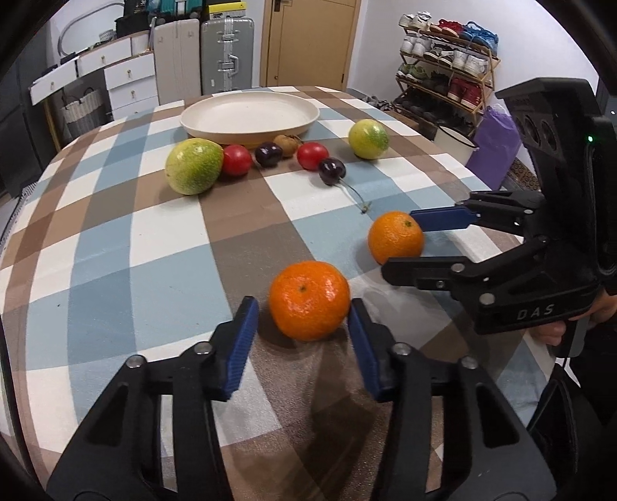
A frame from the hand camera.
**does the camera sit more than 120 mm from the spot at pixel (364, 231)**
yes

**In this picture, how far from the camera is the spot at pixel (144, 134)? Tell me briefly.**
About 284 mm.

**If I drew a straight line from the spot at pixel (364, 231) to the spot at pixel (175, 63), how long would it be? Tell me briefly.**
About 1601 mm, straight-line.

**Find the depth of the spot at pixel (124, 133). Tell me briefly.**
Maybe 293 mm.

**What distance is the spot at pixel (445, 128) from the camera at? Tell me briefly.**
Somewhere near 1033 mm.

**How far away does the spot at pixel (412, 111) sit from the point where this was shot? Tell me briefly.**
Roughly 1333 mm from the viewpoint.

**Distance of the spot at pixel (175, 63) from the lens? Tell me briefly.**
Roughly 999 mm.

**Is the spot at pixel (305, 233) out past 85 mm from the camera?**
yes

